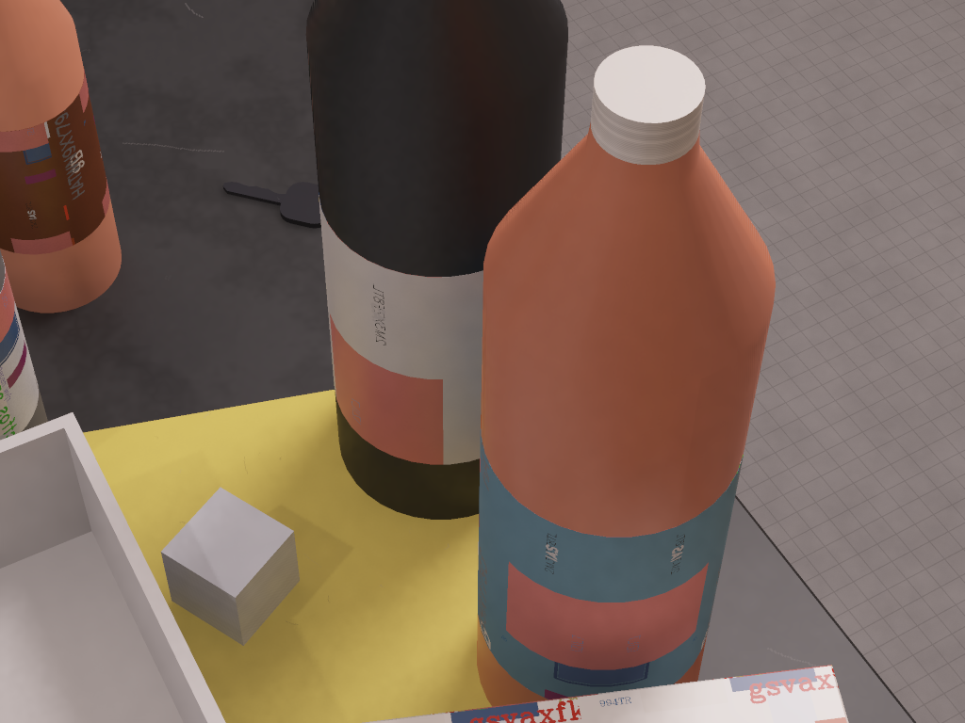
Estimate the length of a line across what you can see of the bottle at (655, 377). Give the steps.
Real span ≈ 8.5 cm
Edges: (482, 374), (758, 379)
Apparent span = √((758 − 482)² + (379 − 374)²) = 276 px
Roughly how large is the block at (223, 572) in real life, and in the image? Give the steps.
Real span ≈ 5.2 cm
Edges: (190, 612), (271, 518)
Apparent span = √((271 − 190)² + (612 − 518)²) = 124 px
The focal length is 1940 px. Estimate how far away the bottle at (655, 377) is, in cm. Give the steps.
Depth = focal length × real span ÷ apparent span = 1940 × 8.5 ÷ 276 = 59.7 cm
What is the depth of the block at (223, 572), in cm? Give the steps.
Depth = focal length × real span ÷ apparent span = 1940 × 5.2 ÷ 124 = 81.4 cm
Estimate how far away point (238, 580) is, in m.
0.745
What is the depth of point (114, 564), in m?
0.762
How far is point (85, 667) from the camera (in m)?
0.759
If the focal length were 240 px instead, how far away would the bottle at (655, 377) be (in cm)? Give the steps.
Depth = focal length × real span ÷ apparent span = 240 × 8.5 ÷ 276 = 7.4 cm
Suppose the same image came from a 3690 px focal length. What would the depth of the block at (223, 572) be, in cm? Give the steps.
Depth = focal length × real span ÷ apparent span = 3690 × 5.2 ÷ 124 = 154.7 cm
